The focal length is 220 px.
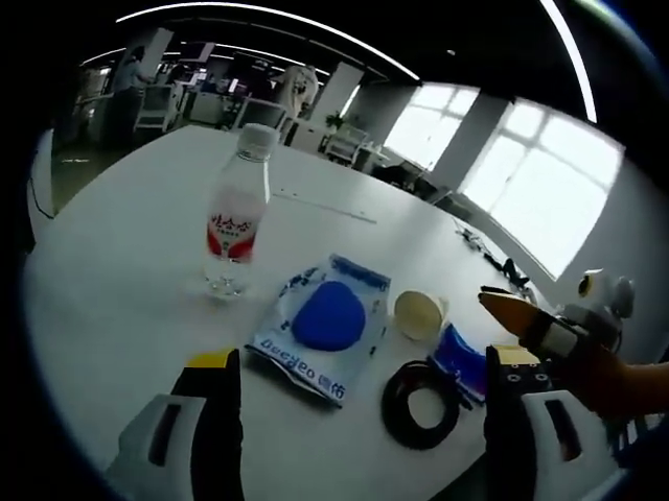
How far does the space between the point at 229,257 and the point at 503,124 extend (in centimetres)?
333.8

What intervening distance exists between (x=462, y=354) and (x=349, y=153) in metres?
3.323

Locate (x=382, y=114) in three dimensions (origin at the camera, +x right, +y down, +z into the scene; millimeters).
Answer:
(570, -3229, 4223)

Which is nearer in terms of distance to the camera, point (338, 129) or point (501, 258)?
point (501, 258)

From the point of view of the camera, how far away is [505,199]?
211.3 cm

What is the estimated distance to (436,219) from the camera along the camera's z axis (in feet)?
3.554

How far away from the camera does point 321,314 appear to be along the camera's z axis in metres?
0.247

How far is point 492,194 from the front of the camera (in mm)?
2256

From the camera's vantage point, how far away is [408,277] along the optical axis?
0.441 m

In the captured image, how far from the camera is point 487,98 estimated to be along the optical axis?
2.166 m

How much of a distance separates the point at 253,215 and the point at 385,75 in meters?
5.778

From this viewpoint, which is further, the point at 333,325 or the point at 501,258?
the point at 501,258

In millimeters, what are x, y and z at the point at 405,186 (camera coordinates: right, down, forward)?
(615, -906, 2678)

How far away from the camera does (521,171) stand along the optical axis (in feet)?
6.295

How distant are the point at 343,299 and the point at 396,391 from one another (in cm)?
13.5

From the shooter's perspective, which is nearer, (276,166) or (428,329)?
(428,329)

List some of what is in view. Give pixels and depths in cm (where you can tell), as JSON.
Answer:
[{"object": "coiled black cable", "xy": [420, 403]}, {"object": "paper cup", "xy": [418, 313], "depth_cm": 28.8}, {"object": "clear packet", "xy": [324, 321]}, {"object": "small blue packet", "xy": [460, 360], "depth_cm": 27.7}, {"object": "white table", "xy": [136, 240]}, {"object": "thin pale strip", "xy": [324, 204], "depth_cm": 54.6}]

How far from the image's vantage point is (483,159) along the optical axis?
2.378 m
